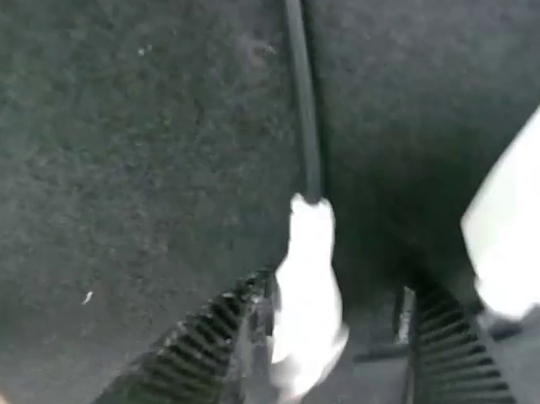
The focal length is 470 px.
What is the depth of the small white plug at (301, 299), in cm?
12.8
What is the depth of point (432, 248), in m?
0.115
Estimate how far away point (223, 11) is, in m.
0.080
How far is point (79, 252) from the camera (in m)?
0.117
